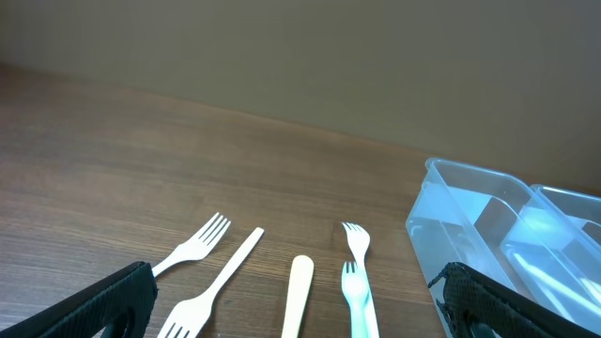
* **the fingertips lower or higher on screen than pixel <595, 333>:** higher
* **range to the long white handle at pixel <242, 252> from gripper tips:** 23.1 centimetres
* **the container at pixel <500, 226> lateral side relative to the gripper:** right
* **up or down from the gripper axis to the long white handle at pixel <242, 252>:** down
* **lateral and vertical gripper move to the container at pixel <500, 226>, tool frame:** right 26.5 centimetres, down 17.3 centimetres
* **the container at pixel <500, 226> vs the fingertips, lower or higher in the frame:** higher
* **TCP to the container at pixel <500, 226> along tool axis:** 25.9 centimetres
